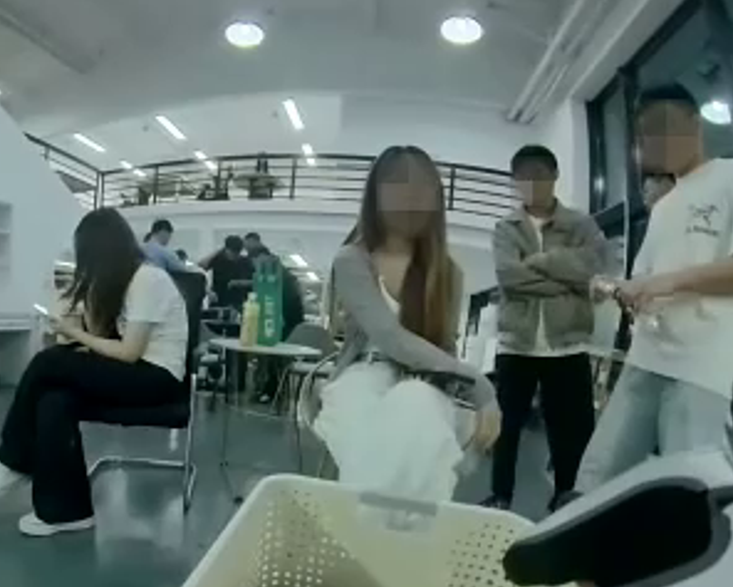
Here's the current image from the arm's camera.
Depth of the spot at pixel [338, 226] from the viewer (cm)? 582.3 cm.
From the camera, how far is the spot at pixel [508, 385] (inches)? 66.9 in.
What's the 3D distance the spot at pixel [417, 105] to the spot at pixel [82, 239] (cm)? 591.1 cm.
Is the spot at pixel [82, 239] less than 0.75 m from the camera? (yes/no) No.
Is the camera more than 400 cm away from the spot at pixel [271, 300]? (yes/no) No.
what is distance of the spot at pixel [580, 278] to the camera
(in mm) 1633 mm.
